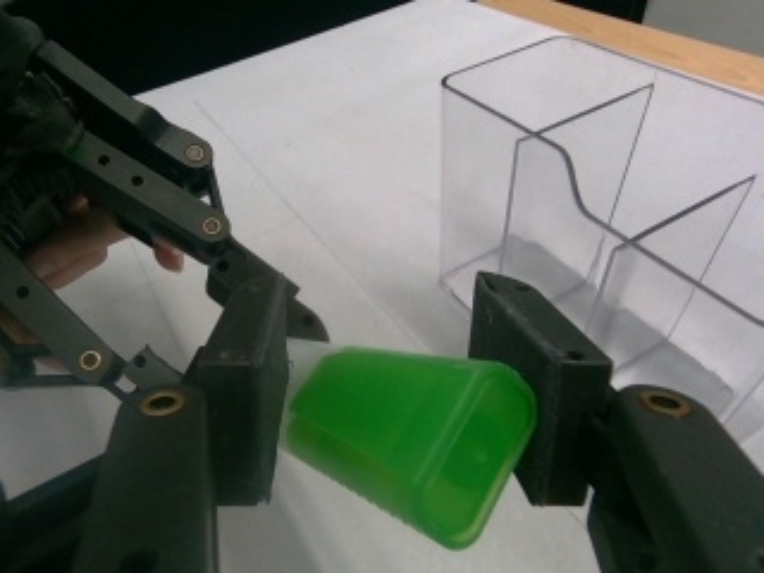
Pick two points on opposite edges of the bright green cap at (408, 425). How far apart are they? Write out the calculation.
Physical span: about 2.4 cm
Edges: (398, 517), (416, 354)
Span in pixels = sqrt((416 - 398)^2 + (517 - 354)^2) = 164 px
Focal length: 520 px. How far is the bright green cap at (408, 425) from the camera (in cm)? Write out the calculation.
Distance from the camera = focal length * physical span / span in pixels = 520 * 2.4 / 164 = 7.6 cm
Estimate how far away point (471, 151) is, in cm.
18.5
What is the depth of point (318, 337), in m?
0.137
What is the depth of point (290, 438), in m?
0.090
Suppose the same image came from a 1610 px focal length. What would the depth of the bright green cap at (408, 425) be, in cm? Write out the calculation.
Distance from the camera = focal length * physical span / span in pixels = 1610 * 2.4 / 164 = 23.6 cm
